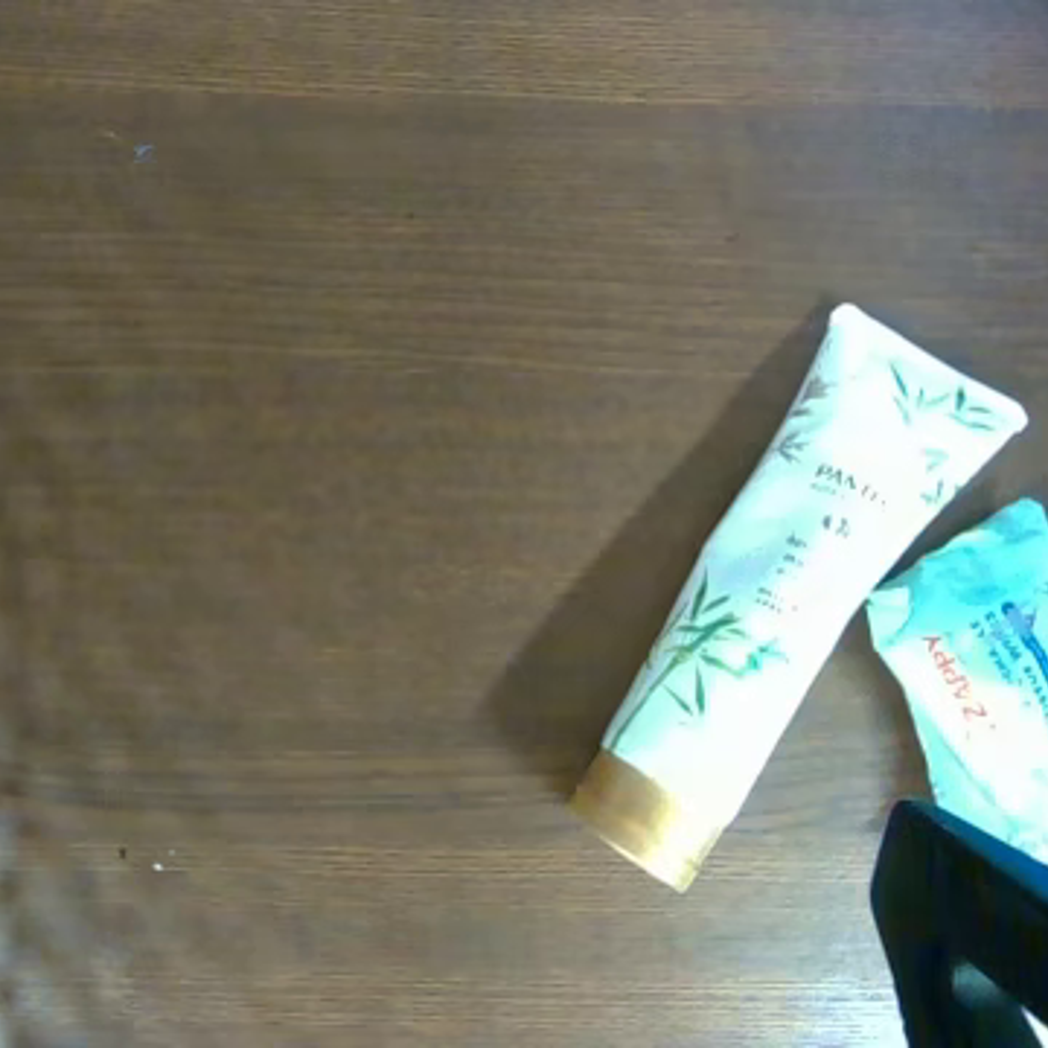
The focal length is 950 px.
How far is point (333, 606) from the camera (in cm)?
35.3
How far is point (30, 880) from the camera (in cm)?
34.9
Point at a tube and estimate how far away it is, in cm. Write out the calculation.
Location: (895, 426)
Edges: (593, 828), (936, 358)
Size in the image = √((936 − 593)² + (828 − 358)²) = 582 px
Real size ≈ 21.0 cm
Distance from the camera = focal length × real size / size in the image = 950 × 21.0 / 582 = 34.3 cm
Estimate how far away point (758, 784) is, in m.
0.352
